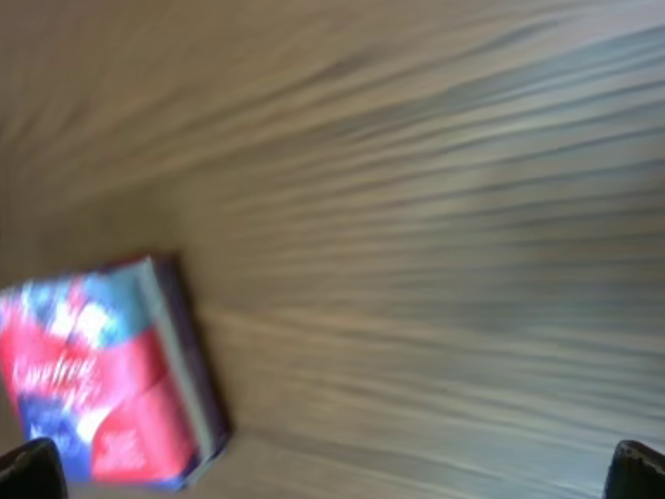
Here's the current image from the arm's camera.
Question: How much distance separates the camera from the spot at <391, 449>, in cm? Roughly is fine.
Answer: 28 cm

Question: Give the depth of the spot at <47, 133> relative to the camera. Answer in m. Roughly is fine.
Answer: 0.36 m

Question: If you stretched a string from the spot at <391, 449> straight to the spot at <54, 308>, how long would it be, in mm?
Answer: 190 mm

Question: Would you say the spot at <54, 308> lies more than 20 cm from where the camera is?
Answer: yes

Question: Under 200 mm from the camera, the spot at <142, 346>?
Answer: no

